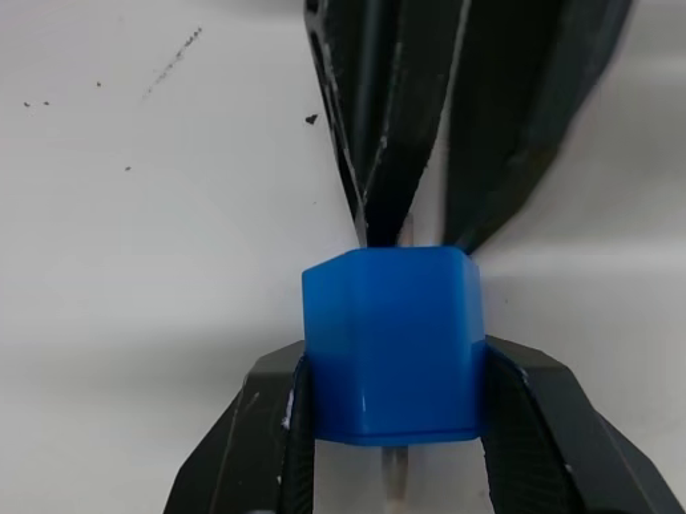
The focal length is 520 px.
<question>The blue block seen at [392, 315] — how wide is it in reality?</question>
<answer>Close to 3.0 centimeters.</answer>
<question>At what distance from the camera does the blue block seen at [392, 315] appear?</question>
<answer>It's about 8.0 centimeters away.</answer>
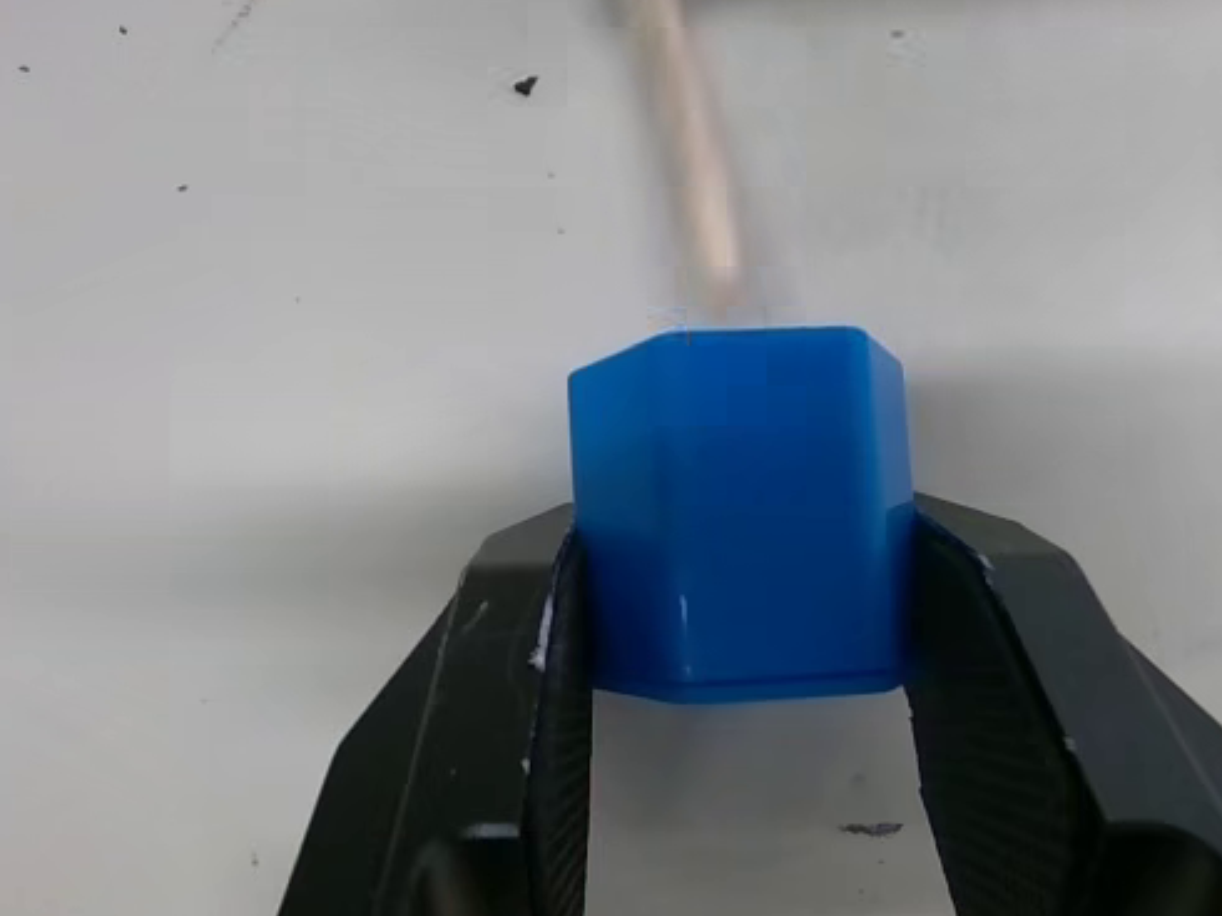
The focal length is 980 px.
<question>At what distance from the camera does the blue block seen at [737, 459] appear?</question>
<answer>It's about 8.1 centimeters away.</answer>
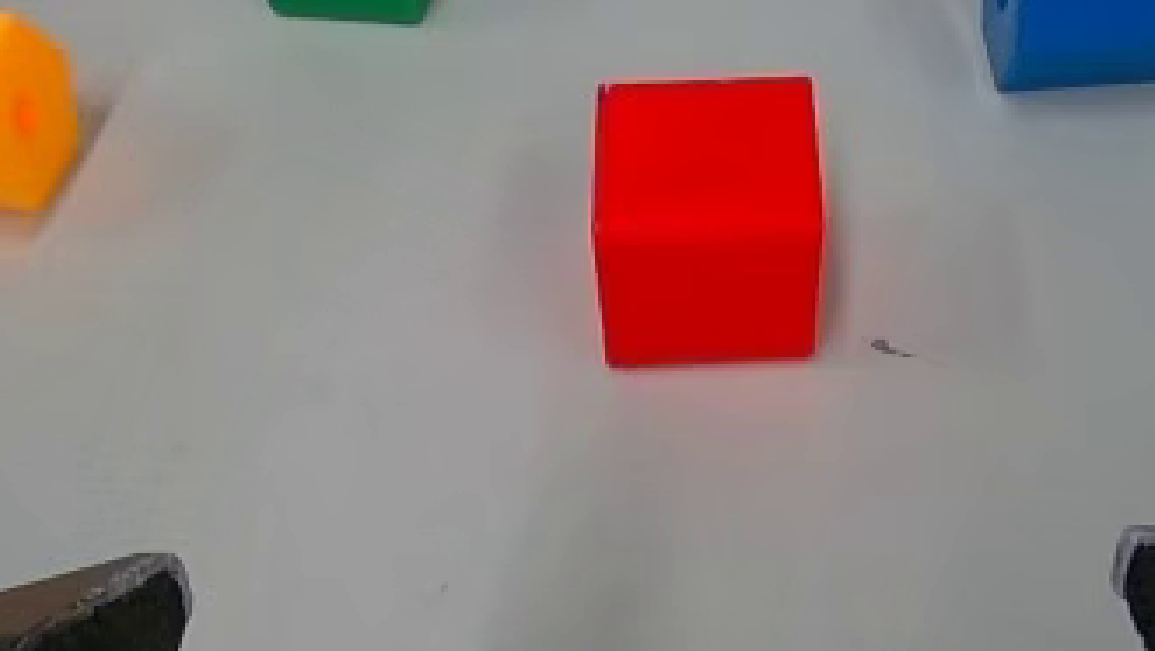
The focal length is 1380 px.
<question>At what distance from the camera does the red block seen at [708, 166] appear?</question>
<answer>It's about 17.7 centimeters away.</answer>
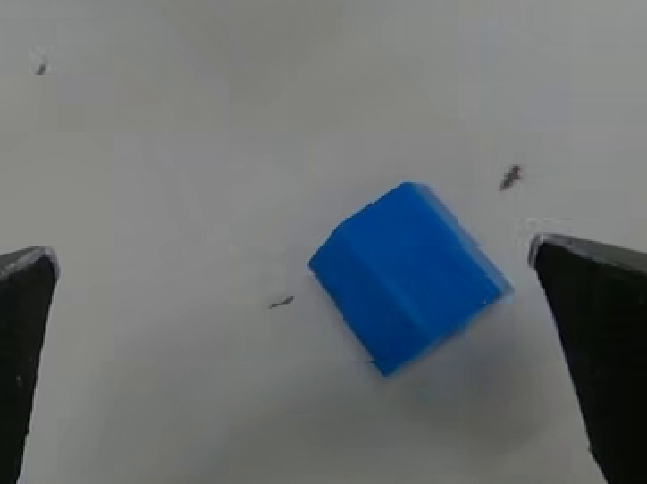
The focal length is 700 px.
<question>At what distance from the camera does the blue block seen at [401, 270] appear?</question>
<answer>It's about 13.2 centimeters away.</answer>
